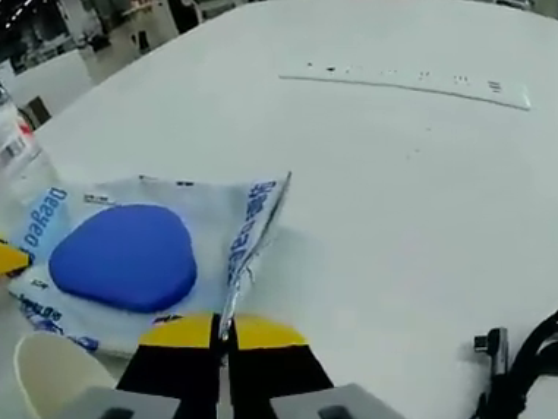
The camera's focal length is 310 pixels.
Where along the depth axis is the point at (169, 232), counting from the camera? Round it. I'd say 0.19m.
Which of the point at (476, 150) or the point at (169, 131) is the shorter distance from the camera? Closer: the point at (476, 150)
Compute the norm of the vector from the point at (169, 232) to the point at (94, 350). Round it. I get 0.09m.
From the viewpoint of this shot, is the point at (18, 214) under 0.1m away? no
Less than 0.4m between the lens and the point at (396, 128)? yes
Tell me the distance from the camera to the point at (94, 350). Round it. 0.14m.
